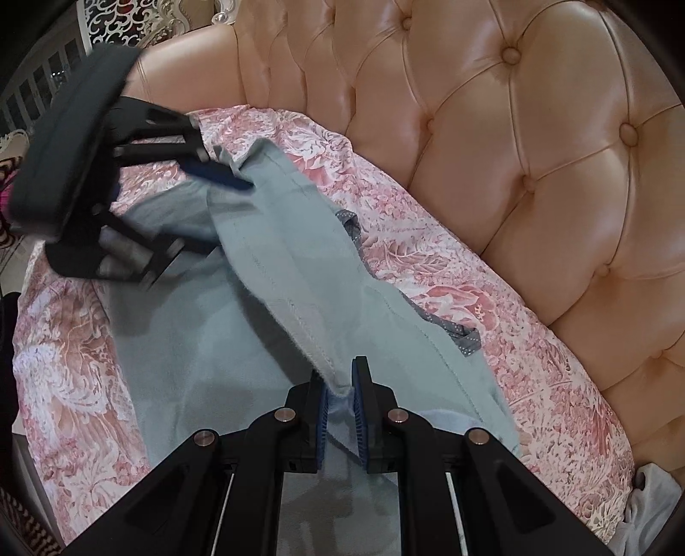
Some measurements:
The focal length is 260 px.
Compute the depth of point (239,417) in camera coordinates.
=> 120 millimeters
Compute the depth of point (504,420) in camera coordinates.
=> 143 millimeters
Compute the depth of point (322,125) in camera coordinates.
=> 387 millimeters
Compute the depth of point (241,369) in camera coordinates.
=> 133 millimeters
